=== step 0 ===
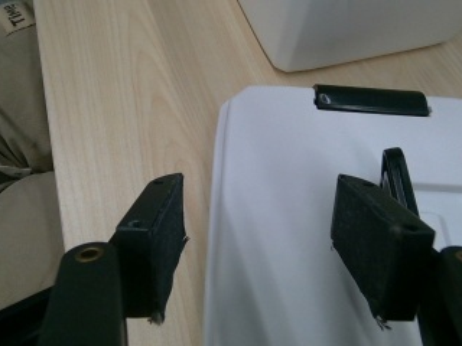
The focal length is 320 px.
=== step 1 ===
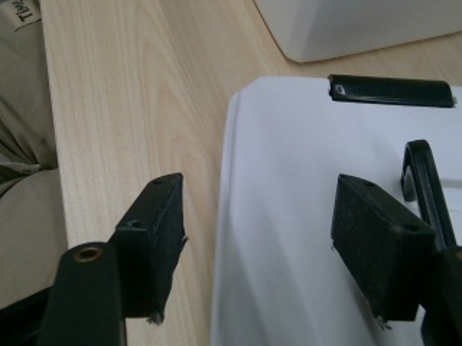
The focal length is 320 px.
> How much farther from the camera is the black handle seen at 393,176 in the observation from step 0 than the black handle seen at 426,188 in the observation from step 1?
1.1 inches
